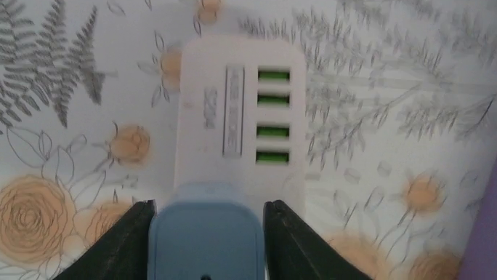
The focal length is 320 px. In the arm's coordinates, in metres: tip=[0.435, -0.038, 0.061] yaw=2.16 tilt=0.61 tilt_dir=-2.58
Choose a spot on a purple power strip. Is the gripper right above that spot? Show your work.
Purple power strip: pixel (487, 254)
Where the gripper would land: (209, 218)
Offset right in the picture ≈ 0.117 m
Offset up in the picture ≈ -0.023 m
Picture right, in the arm's axes = (cos(yaw), sin(yaw)) = (cos(2.16), sin(2.16)) = (-0.556, 0.831)
Picture up, in the arm's axes = (-sin(yaw), cos(yaw)) = (-0.831, -0.556)
Move = offset right × picture right + offset up × picture up = 0.117 × (-0.556, 0.831) + (-0.023) × (-0.831, -0.556) = (-0.046, 0.110) m
Target = tip + move = (0.435, -0.038) + (-0.046, 0.110) = (0.389, 0.072) m
Length of the move = √((-0.046)² + 0.110²) = 0.119 m
Lined up (within 0.02 m)? 0.119 ≥ 0.02, so no
